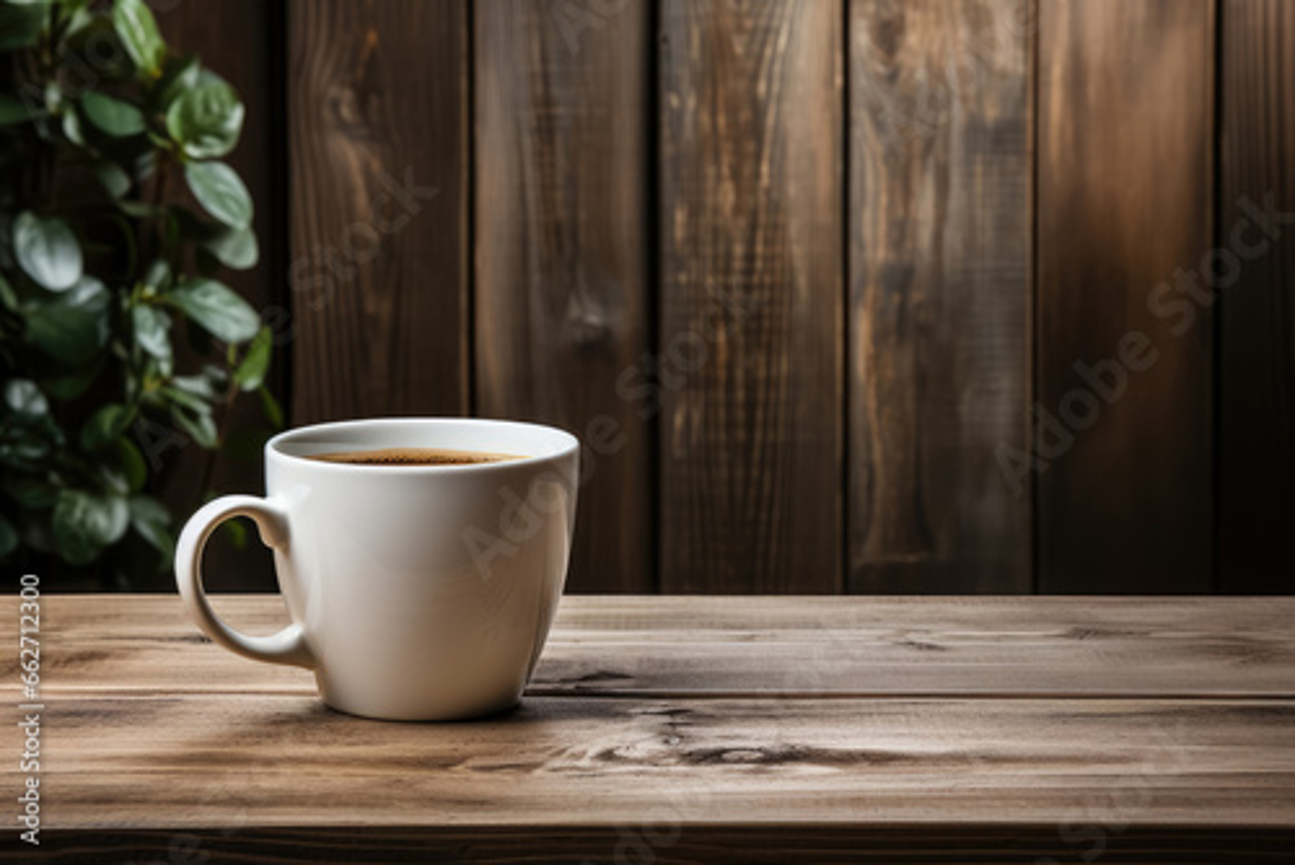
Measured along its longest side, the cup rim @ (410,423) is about 9.4 cm.
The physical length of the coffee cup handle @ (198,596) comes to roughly 4.9 cm.
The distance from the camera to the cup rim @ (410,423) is 73.6 cm.
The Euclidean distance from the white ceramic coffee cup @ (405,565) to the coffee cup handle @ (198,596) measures 6.3 cm.
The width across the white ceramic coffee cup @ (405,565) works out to 11.3 cm.
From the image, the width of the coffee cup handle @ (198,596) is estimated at 3.4 cm.
